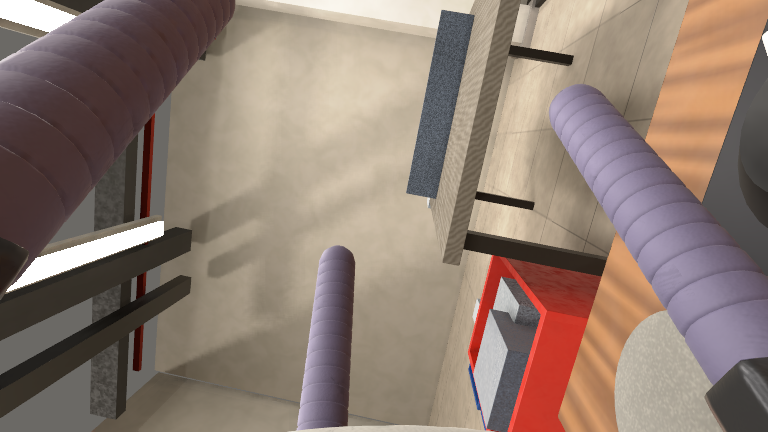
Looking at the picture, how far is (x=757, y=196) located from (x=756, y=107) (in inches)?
0.93

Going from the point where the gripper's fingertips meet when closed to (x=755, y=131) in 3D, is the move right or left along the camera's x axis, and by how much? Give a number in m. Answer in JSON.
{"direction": "right", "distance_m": 0.098}

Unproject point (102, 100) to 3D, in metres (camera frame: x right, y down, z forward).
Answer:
(-0.038, -0.016, 0.051)

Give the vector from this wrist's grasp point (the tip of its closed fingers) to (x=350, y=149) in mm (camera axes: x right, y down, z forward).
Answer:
(-428, -825, 4687)

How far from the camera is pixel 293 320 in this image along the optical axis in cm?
535.2

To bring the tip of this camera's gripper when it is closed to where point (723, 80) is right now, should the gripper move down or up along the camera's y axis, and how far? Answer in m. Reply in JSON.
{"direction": "up", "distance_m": 0.046}

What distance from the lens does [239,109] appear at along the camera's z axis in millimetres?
4851

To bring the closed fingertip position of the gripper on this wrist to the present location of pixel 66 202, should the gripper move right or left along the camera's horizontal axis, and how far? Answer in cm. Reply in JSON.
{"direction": "left", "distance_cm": 3.6}

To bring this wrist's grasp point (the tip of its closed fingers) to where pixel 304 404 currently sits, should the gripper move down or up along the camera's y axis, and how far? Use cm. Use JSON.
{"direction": "down", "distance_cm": 9.3}

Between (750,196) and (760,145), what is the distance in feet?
0.046

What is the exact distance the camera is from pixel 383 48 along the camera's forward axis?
14.960 feet

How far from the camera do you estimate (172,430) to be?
15.913 ft

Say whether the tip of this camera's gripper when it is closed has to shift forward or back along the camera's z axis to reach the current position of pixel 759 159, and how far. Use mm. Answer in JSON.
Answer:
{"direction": "back", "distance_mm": 43}

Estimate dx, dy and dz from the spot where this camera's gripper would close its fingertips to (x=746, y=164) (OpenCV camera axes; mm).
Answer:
(97, 16, -40)

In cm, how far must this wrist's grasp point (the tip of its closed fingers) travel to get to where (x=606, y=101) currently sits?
7.3

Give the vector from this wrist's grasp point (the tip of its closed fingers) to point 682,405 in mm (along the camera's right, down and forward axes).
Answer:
(151, 123, 49)

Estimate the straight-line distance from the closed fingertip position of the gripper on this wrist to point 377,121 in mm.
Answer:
4736

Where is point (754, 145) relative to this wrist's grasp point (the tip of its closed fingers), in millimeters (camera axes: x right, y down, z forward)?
(98, 11, -41)

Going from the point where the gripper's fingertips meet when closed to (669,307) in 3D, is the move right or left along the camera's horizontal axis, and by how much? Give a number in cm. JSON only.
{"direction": "right", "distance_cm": 5.8}
